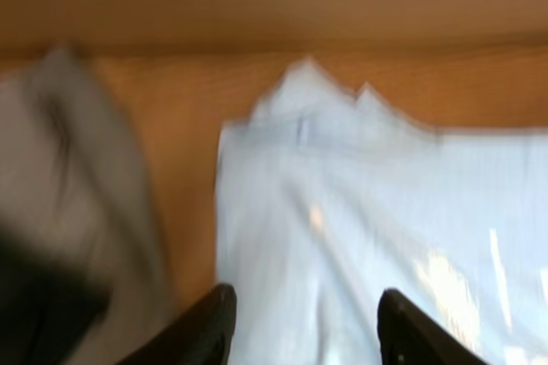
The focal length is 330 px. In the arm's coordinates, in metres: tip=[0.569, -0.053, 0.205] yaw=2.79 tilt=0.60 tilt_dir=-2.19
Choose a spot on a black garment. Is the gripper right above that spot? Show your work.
Black garment: pixel (41, 308)
Going straight down, the gripper lands at: (266, 247)
Offset right in the picture ≈ -0.133 m
Offset up in the picture ≈ -0.027 m
Picture right, in the arm's axes = (cos(yaw), sin(yaw)) = (cos(2.79), sin(2.79)) = (-0.939, 0.344)
Picture up, in the arm's axes = (-sin(yaw), cos(yaw)) = (-0.344, -0.939)
Move = offset right × picture right + offset up × picture up = -0.133 × (-0.939, 0.344) + (-0.027) × (-0.344, -0.939) = (0.134, -0.020) m
Goal = tip + move = (0.569, -0.053) + (0.134, -0.020) = (0.703, -0.073) m
Distance to move = √(0.134² + (-0.020)²) = 0.135 m
Lined up (within 0.02 m)? 0.135 ≥ 0.02, so no
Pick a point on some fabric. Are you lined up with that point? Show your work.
Fabric: pixel (68, 191)
Going straight down, the gripper lands at: (266, 247)
Offset right in the picture ≈ -0.135 m
Offset up in the picture ≈ 0.042 m
Picture right, in the arm's axes = (cos(yaw), sin(yaw)) = (cos(2.79), sin(2.79)) = (-0.939, 0.344)
Picture up, in the arm's axes = (-sin(yaw), cos(yaw)) = (-0.344, -0.939)
Move = offset right × picture right + offset up × picture up = -0.135 × (-0.939, 0.344) + 0.042 × (-0.344, -0.939) = (0.112, -0.086) m
Goal = tip + move = (0.569, -0.053) + (0.112, -0.086) = (0.681, -0.139) m
Distance to move = √(0.112² + (-0.086)²) = 0.141 m
Lined up (within 0.02 m)? 0.141 ≥ 0.02, so no
